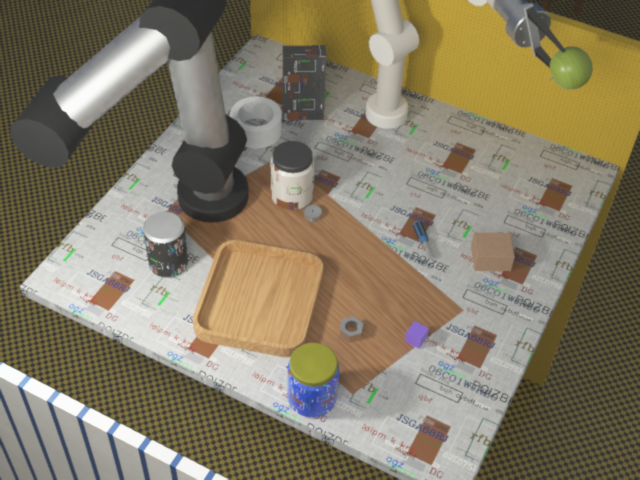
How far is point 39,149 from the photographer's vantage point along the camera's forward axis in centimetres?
166.7

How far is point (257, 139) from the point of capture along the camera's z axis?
2.05 meters

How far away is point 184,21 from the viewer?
1.58m

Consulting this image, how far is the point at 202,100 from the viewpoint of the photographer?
5.692ft

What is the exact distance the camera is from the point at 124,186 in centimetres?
198.9

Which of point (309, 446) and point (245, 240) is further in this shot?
point (309, 446)

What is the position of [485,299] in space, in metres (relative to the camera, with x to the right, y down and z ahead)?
(0.306, 0.110, 1.831)

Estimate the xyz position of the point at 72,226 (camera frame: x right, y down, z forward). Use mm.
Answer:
(-760, -41, 3036)

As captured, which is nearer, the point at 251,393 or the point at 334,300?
the point at 251,393

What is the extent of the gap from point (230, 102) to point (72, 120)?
0.56 metres

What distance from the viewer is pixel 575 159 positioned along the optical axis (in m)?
2.08

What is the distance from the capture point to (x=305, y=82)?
205.0 centimetres

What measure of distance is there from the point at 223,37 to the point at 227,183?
6.120ft

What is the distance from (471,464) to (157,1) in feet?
2.97

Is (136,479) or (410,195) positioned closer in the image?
(136,479)

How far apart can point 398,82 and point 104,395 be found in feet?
3.97

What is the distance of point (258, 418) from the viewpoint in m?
2.62
